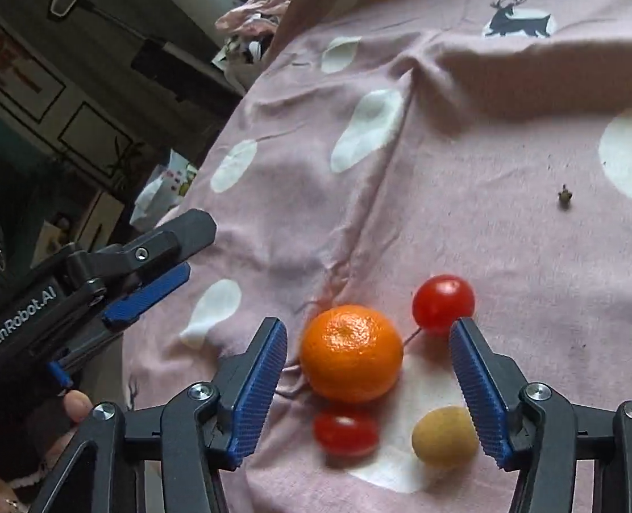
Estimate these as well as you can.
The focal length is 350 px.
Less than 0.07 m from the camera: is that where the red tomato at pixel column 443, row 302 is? no
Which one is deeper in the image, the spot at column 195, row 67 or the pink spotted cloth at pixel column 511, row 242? The spot at column 195, row 67 sits farther back.
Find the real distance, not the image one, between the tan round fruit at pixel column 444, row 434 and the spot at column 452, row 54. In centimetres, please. I'd say 21.8 cm.
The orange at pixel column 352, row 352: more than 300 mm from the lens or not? no
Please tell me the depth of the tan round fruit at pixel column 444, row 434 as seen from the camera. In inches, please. It's about 4.4 in away.
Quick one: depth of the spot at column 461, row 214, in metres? Maybe 0.175 m.
